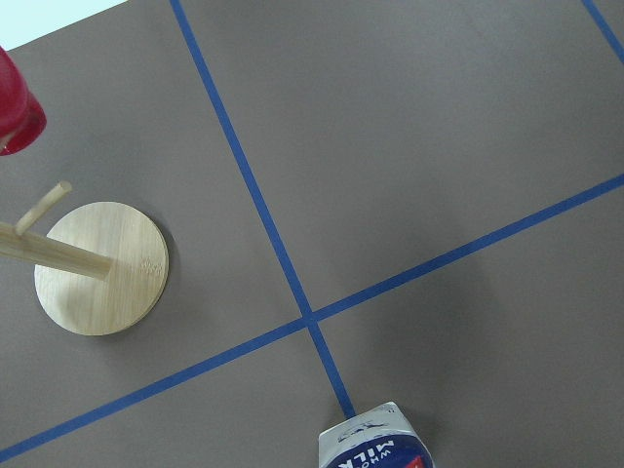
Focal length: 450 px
From where the picture was taken, the spot at <404, 380> is about 16.1 inches away.
The straight-line distance between the spot at <178, 175> and the spot at <585, 33> is 17.5 inches.
The estimated depth of the spot at <87, 47> from the camera is 19.3 inches.
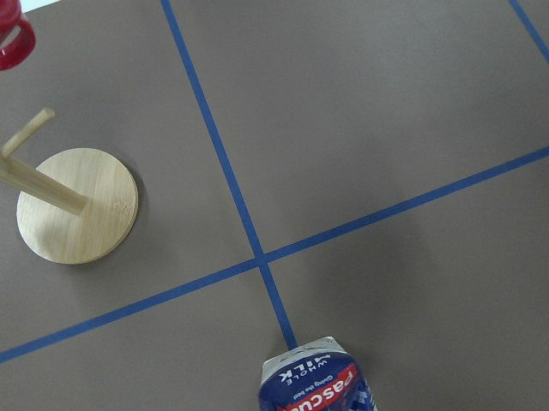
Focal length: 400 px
From where the picture was taken, the spot at <90, 192> is about 16.7 inches away.
The straight-line distance between the spot at <387, 288> and the spot at <90, 192> is 12.9 inches.
The estimated depth of the spot at <474, 122> from the camera is 17.6 inches.
